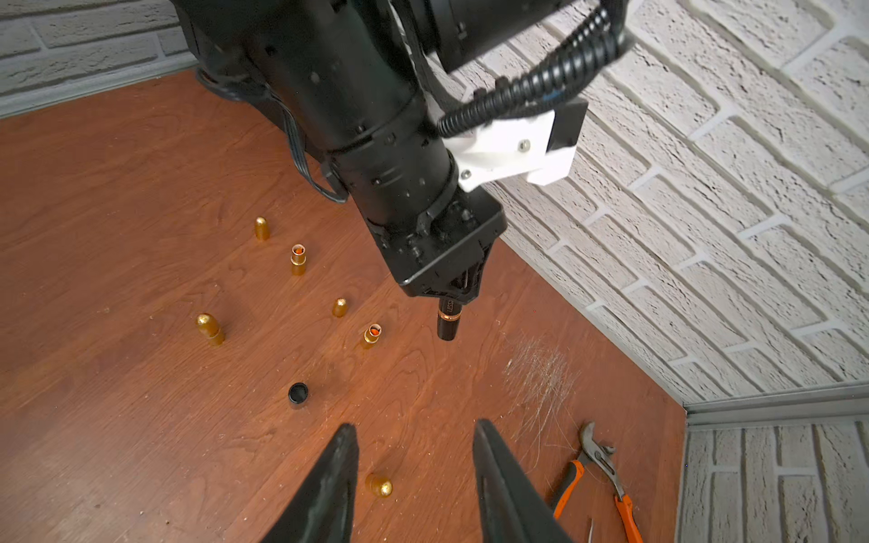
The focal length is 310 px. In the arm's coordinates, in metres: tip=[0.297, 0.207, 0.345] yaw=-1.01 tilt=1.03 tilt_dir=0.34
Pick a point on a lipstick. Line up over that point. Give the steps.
Lipstick: pixel (447, 325)
Spot straight below the gripper: (325, 454)
Offset right in the picture: about 0.072 m
Offset up in the picture: about 0.093 m
Picture right, in the arm's axes = (cos(yaw), sin(yaw)) = (cos(-1.01), sin(-1.01)) = (0.532, -0.847)
Picture up, in the arm's axes = (-sin(yaw), cos(yaw)) = (0.847, 0.532)
Move = offset right * picture right + offset up * picture up = 0.072 * (0.532, -0.847) + 0.093 * (0.847, 0.532) = (0.117, -0.012) m
Goal = tip + move = (0.297, 0.207) + (0.117, -0.012) = (0.414, 0.195) m
Distance to move = sqrt(0.117^2 + (-0.012)^2) = 0.118 m
Lined up before the move (within 0.02 m)? 0.118 >= 0.02, so no
